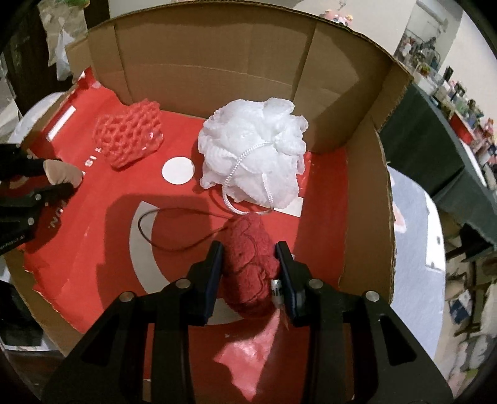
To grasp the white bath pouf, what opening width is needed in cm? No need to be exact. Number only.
9

